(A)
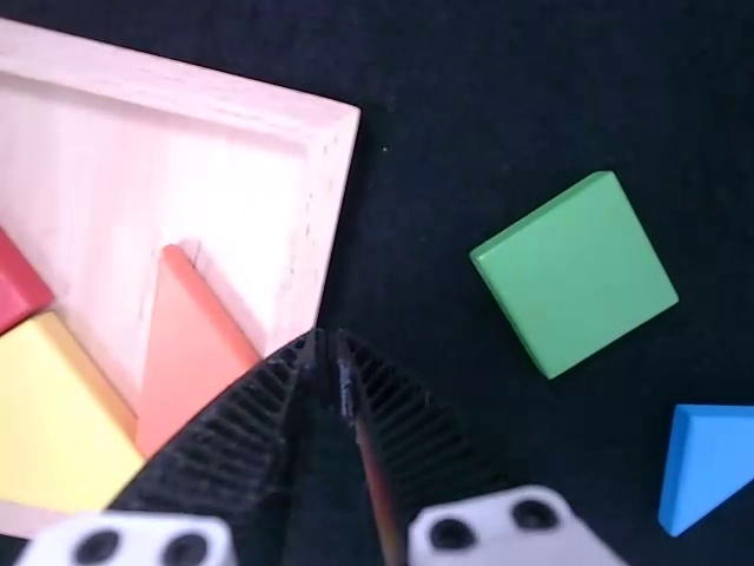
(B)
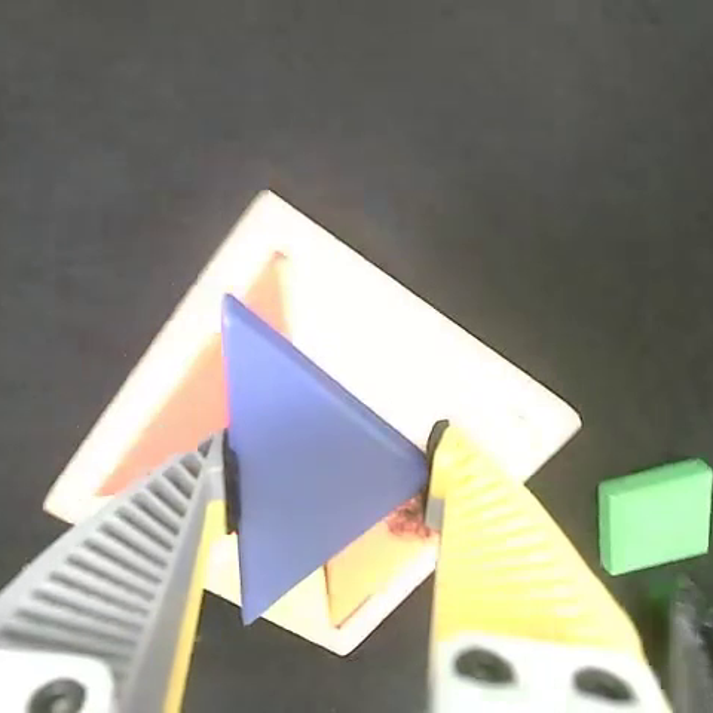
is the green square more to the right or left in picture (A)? Right
